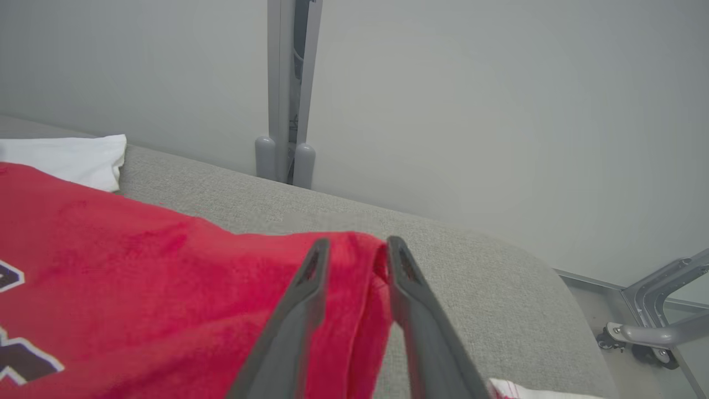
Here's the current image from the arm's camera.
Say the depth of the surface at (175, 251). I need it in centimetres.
about 20.5 cm
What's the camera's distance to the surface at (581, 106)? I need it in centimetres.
about 40.2 cm
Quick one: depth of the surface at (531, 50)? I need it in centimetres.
about 36.5 cm
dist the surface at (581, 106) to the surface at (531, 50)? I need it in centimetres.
about 12.3 cm
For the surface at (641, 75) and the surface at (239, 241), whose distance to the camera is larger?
the surface at (641, 75)
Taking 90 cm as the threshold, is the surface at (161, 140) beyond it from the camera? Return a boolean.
false
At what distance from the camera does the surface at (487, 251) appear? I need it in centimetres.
about 27.5 cm
